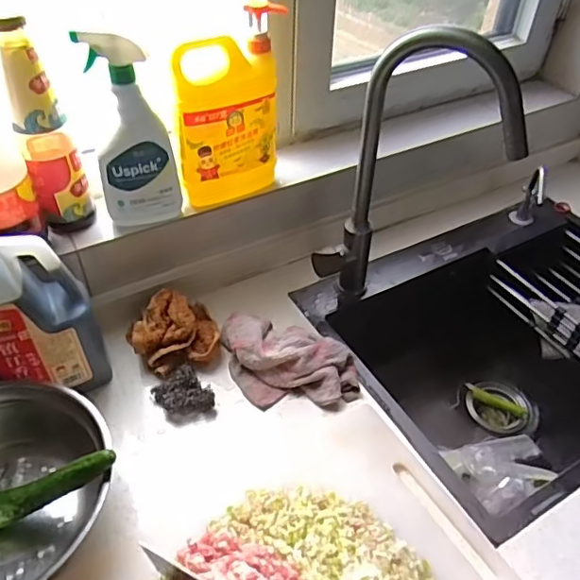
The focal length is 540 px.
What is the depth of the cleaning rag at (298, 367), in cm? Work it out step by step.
Edge pixels: (228, 361), (354, 362)
True span ~ 18.0 cm
Apparent span = sqrt((354 - 228)**2 + (362 - 361)**2) = 126 px
Depth = focal length * true span / apparent span = 540 * 18.0 / 126 = 77.1 cm
